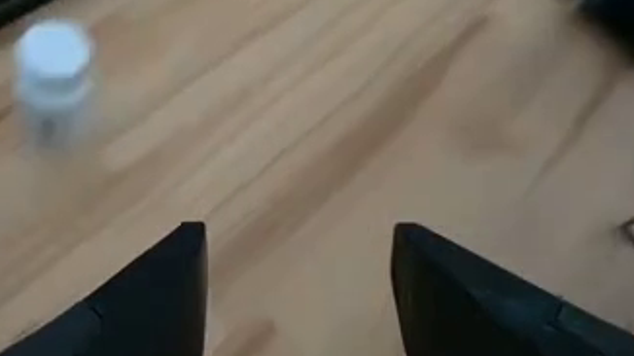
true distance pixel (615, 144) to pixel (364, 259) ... 304 mm
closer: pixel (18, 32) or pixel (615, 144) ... pixel (18, 32)
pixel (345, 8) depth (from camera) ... 605 mm
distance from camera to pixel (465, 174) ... 562 mm
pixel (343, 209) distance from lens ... 507 mm
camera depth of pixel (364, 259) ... 493 mm
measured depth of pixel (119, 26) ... 510 mm
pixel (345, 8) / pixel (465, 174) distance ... 193 mm
